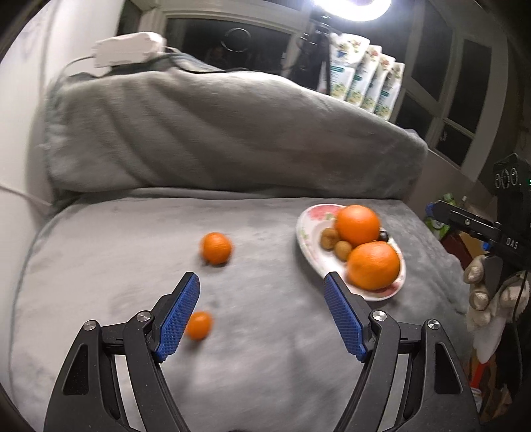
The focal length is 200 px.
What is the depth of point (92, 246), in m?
0.20
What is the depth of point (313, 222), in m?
0.30
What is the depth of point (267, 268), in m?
0.24
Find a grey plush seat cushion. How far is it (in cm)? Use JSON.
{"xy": [273, 366], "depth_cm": 15.1}
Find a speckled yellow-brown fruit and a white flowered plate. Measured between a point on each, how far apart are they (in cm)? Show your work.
Speckled yellow-brown fruit: at (329, 236), depth ≈ 27.4 cm
White flowered plate: at (318, 218), depth ≈ 30.7 cm
Gap in the image plane ≈ 2.6 cm
Depth gap = 30.7 − 27.4 = 3.3 cm
Straight-line distance = √(gap in the image plane² + depth gap²) = √(2.6² + 3.3²) = 4.2 cm
